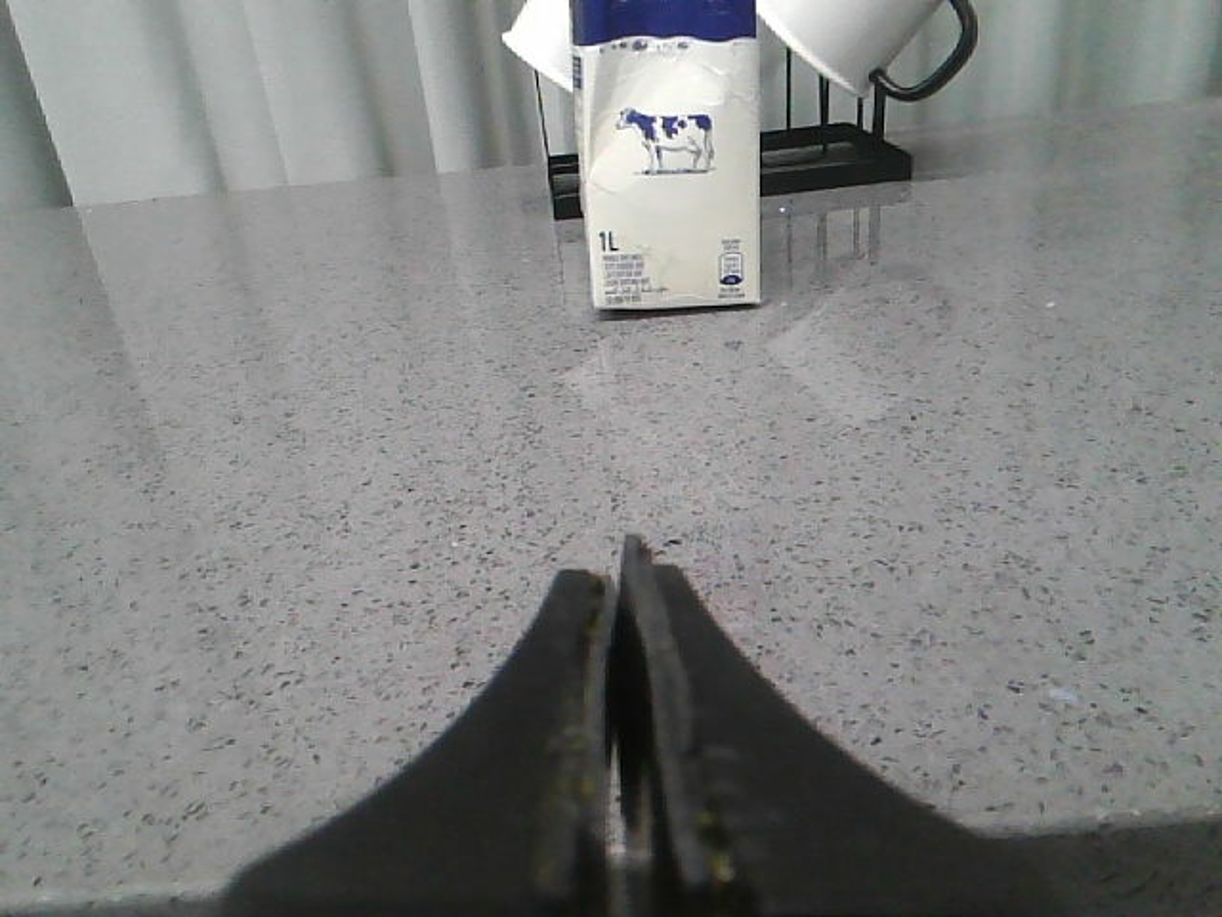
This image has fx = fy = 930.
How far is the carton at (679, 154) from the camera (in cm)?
38.4
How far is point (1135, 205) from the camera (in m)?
0.50
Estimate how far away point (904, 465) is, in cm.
28.7
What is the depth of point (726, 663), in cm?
9.1
